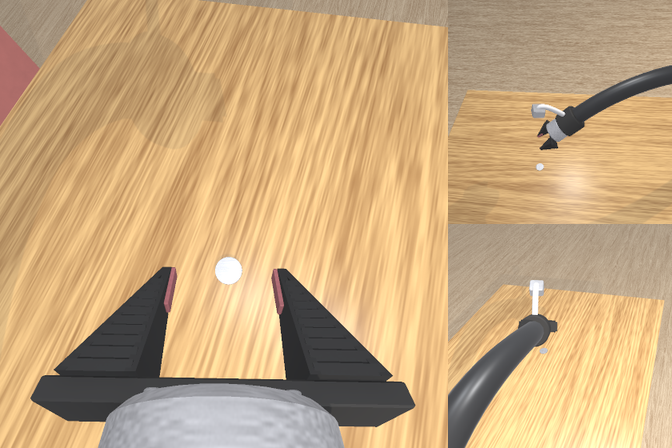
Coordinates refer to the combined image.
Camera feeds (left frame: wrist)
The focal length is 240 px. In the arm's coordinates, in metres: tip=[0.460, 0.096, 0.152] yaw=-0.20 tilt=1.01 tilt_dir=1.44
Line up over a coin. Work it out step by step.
Coin: pixel (228, 270)
Going straight down, the gripper lands at: (239, 286)
Gap right in the picture ≈ -0.010 m
Gap up in the picture ≈ 0.014 m
Picture right, in the arm's axes = (cos(yaw), sin(yaw)) = (cos(-0.20), sin(-0.20)) = (0.980, -0.199)
Picture up, in the arm's axes = (-sin(yaw), cos(yaw)) = (0.199, 0.980)
Move = gap right × picture right + gap up × picture up = -0.010 × (0.980, -0.199) + 0.014 × (0.199, 0.980) = (-0.007, 0.016) m
Target = tip + move = (0.460, 0.096) + (-0.007, 0.016) = (0.453, 0.112) m
Distance to move = √((-0.007)² + 0.016²) = 0.017 m
Lined up before the move (within 0.02 m)? 0.017 < 0.02, so yes
